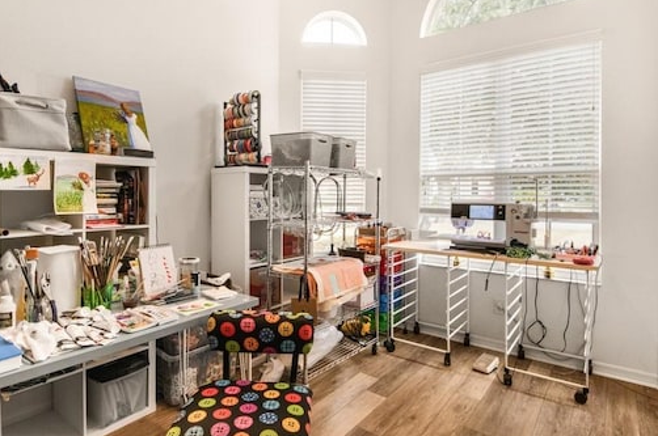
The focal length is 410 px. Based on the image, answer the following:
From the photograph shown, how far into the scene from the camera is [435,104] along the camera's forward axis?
11.6ft

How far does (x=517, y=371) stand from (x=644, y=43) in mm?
2272

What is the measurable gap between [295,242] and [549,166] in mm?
1966

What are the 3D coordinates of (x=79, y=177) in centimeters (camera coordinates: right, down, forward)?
(-123, -20, 195)

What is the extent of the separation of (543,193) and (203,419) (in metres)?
2.81

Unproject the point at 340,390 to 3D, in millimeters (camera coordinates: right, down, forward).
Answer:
(65, 1082, 2535)

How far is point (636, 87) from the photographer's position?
271 cm

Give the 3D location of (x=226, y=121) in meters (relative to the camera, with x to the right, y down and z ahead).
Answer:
(-0.75, -0.70, 2.93)

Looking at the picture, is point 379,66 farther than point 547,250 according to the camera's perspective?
Yes

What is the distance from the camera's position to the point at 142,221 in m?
2.29

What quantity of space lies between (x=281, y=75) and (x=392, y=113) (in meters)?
1.05

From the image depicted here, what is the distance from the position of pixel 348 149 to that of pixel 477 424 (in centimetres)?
188

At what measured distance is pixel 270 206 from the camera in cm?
264

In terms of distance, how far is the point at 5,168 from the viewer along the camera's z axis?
5.61 ft

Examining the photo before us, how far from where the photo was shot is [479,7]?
3.38m

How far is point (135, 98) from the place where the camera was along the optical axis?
2.46m

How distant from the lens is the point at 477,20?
338 cm

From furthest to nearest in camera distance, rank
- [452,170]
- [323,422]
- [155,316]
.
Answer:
1. [452,170]
2. [323,422]
3. [155,316]

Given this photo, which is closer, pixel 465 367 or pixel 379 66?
pixel 465 367

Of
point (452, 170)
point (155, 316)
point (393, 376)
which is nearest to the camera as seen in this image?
point (155, 316)

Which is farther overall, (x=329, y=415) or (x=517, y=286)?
(x=517, y=286)

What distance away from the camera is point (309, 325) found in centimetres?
150

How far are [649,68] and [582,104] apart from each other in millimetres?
390
